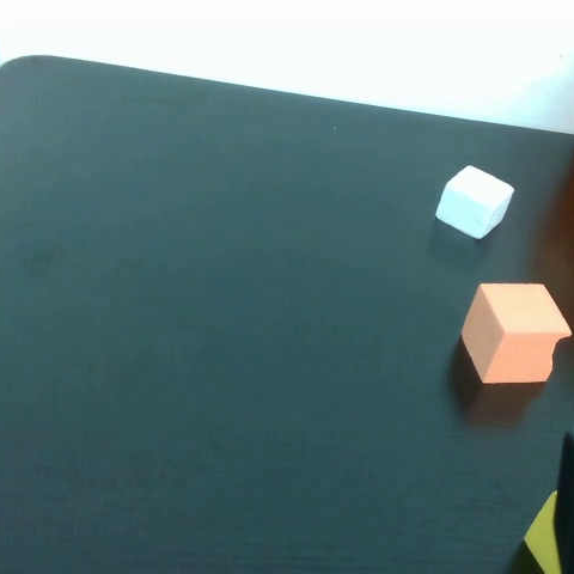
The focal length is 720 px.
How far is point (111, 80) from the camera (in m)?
0.561
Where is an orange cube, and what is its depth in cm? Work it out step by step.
Location: (514, 331)
Edge pixels: (462, 334), (571, 334)
Apparent span = 571 - 462 = 109 px
Actual span ≈ 5.9 cm
Depth = focal length × actual span / apparent span = 720 × 5.9 / 109 = 39.0 cm
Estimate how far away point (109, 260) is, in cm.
40.1
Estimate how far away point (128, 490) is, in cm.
29.4
